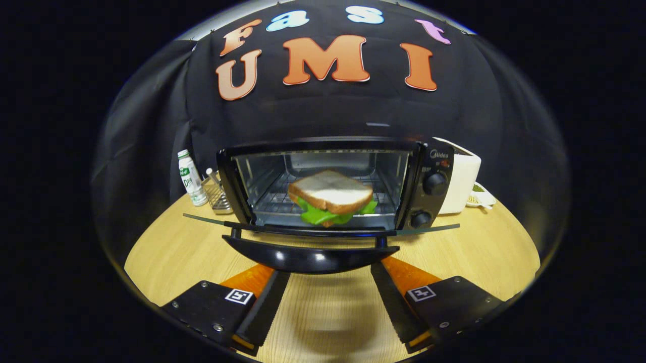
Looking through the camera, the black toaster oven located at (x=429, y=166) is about 17 centimetres away.
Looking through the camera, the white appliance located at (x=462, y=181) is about 25 centimetres away.
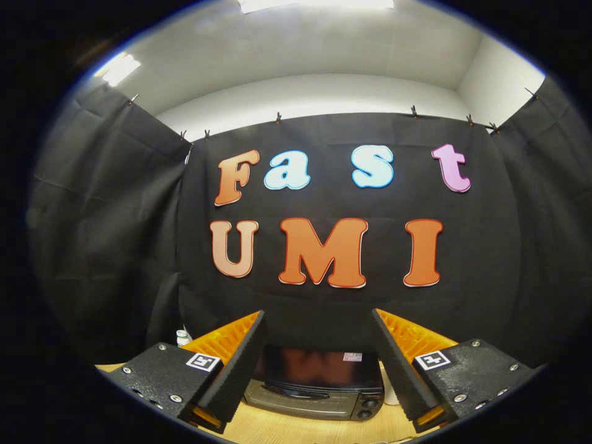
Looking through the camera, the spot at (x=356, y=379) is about 30 centimetres away.
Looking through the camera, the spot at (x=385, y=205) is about 71 centimetres away.
